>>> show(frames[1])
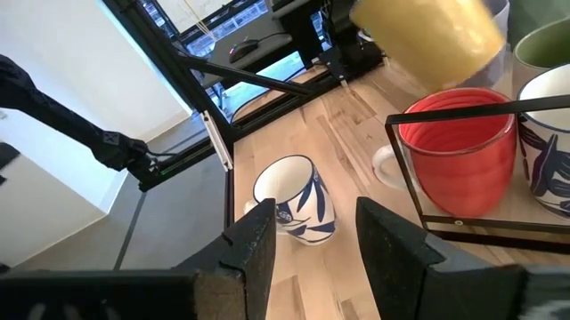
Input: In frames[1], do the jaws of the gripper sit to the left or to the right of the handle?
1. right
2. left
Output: 2.
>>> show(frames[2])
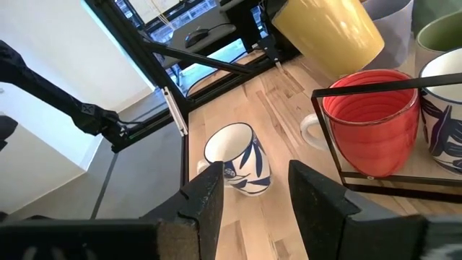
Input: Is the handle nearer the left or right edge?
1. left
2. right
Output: 2.
